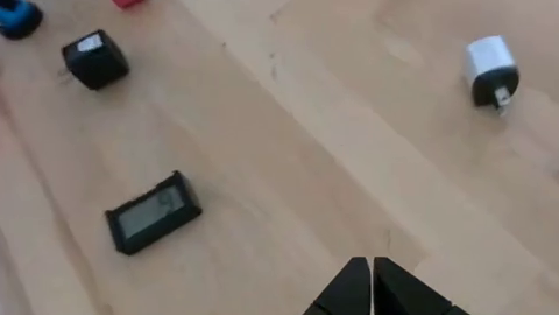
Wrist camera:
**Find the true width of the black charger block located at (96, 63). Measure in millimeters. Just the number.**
43

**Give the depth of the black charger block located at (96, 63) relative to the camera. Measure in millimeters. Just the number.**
317

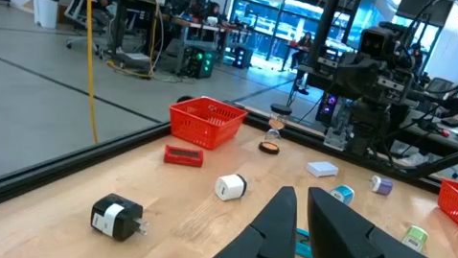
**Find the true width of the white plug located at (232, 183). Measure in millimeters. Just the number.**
43

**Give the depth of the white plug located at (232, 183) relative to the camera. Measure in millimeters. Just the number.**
435

